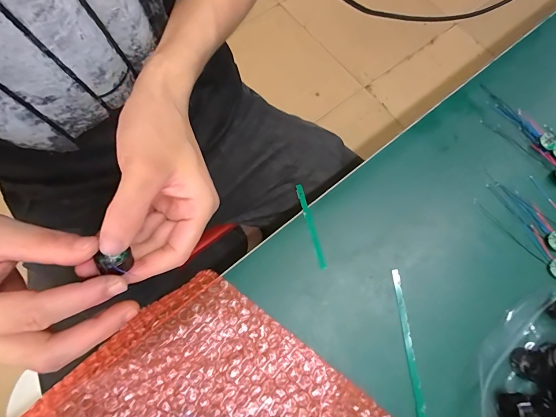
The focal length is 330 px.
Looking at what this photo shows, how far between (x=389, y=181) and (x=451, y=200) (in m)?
0.06

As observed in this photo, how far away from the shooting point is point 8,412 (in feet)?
2.83

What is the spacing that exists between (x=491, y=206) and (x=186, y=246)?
0.25 m

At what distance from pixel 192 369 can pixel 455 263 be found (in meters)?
0.22

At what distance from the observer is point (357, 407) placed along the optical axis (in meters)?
0.23

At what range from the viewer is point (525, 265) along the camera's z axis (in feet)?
0.86

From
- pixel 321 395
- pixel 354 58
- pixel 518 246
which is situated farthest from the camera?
pixel 354 58

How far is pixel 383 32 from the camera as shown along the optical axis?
4.437ft

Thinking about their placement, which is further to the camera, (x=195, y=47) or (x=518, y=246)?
(x=518, y=246)

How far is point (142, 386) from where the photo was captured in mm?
239

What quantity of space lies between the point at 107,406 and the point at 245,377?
0.09 meters

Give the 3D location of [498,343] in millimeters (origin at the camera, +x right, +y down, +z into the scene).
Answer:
(167, 101, 247)

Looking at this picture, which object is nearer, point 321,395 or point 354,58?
point 321,395

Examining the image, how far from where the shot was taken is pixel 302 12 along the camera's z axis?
1.25 metres

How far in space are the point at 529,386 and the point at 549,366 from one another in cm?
2.1

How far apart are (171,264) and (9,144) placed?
0.20m

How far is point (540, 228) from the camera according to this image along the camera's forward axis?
270mm

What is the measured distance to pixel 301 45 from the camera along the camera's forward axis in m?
1.24

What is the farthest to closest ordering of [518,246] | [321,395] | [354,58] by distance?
1. [354,58]
2. [518,246]
3. [321,395]

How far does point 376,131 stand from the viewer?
3.850 ft

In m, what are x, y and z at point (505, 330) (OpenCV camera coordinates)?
(0.174, 0.093, 0.249)

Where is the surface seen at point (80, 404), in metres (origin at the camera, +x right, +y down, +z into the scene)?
(-0.130, 0.130, 0.232)
